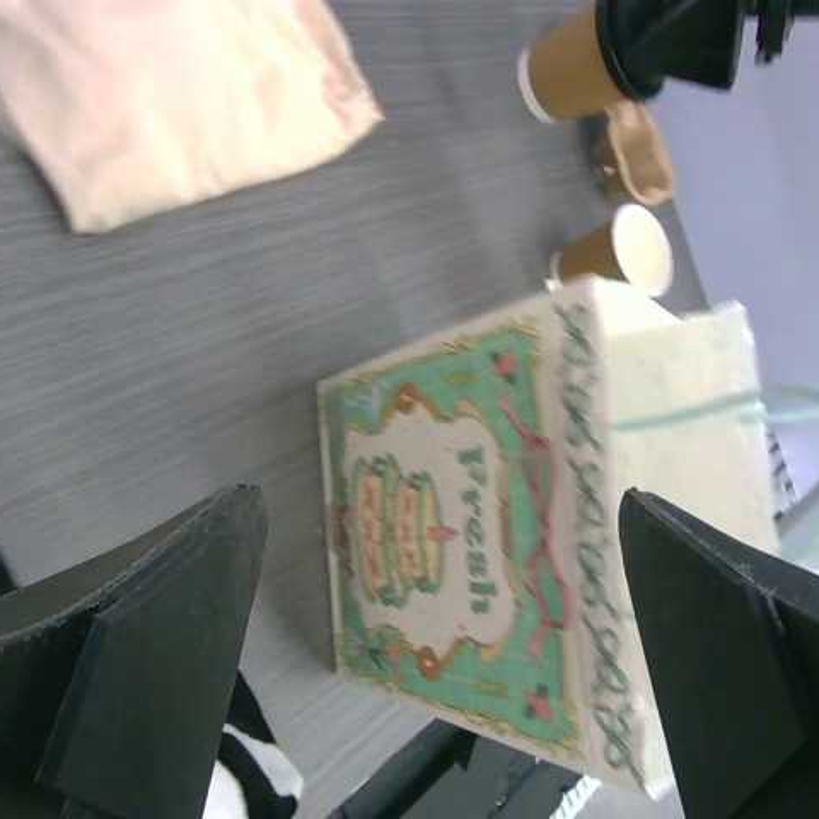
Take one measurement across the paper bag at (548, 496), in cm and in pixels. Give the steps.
Physical size ≈ 20.9 cm
Opposite edges: (534, 298), (567, 766)
Size in the image = √((567 - 534)² + (766 - 298)²) = 469 px
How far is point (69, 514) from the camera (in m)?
0.38
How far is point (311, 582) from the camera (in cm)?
46.9
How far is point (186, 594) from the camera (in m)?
0.10
